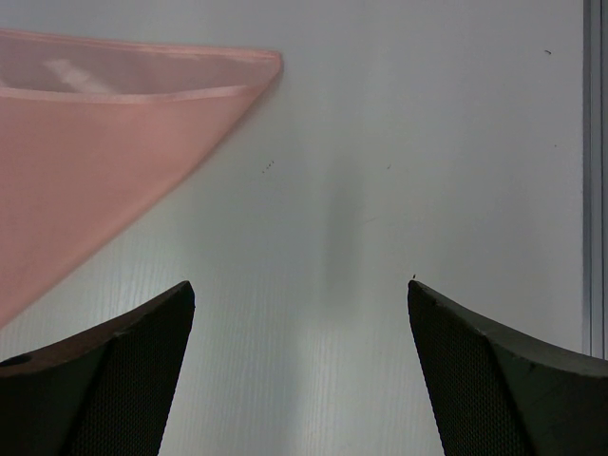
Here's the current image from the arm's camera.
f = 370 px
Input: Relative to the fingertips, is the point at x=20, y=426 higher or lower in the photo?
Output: Lower.
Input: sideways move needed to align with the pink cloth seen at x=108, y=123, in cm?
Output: 16.3 cm left.
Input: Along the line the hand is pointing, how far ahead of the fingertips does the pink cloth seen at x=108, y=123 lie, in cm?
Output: 19.5 cm.
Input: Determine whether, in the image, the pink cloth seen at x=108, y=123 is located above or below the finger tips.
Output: Above.
